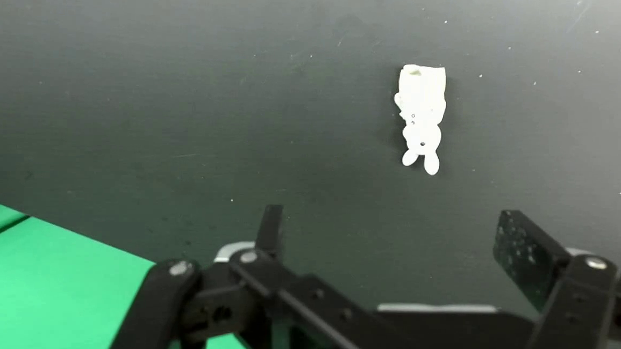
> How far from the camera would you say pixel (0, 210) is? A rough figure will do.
64 cm.
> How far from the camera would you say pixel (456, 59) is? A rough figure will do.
34 cm.
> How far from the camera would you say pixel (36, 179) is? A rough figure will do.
48 cm.
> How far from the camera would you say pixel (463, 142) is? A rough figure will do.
37 cm.
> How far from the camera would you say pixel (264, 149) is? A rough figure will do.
41 cm.
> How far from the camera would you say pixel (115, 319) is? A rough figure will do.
60 cm.
